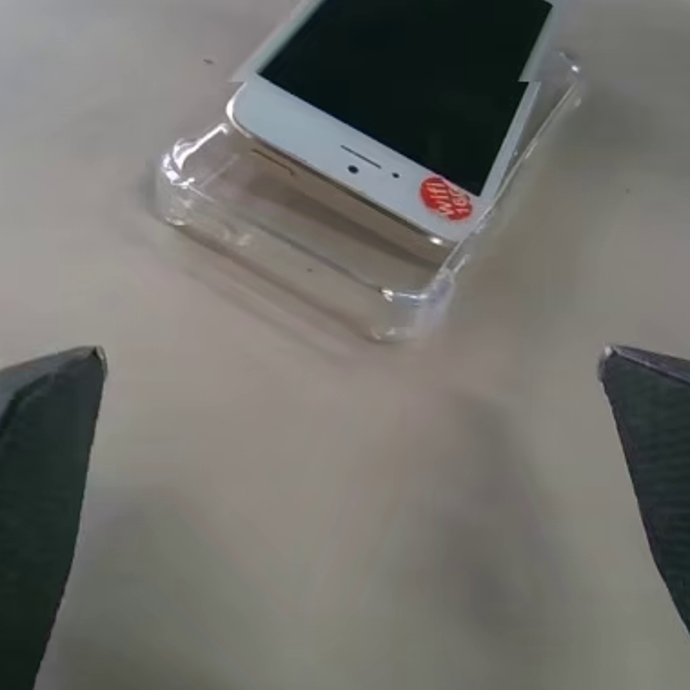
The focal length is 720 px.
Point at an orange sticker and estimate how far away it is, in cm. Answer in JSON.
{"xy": [442, 197], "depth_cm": 14.5}
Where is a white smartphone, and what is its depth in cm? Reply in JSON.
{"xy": [393, 86], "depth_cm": 16.1}
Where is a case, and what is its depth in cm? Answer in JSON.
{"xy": [385, 285], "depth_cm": 14.2}
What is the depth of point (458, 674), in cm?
9.6
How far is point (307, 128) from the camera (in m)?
0.15
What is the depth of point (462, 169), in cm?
15.1
